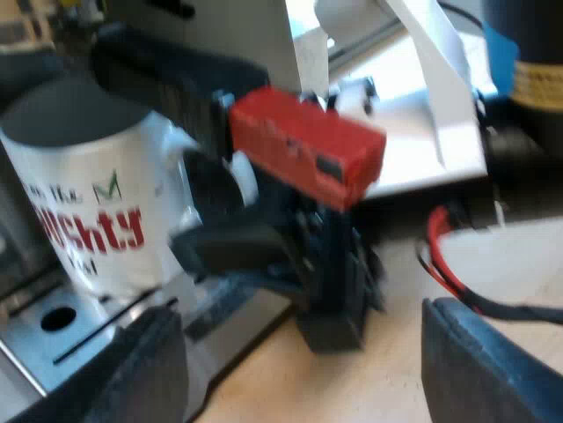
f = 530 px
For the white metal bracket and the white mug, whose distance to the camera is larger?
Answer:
white mug
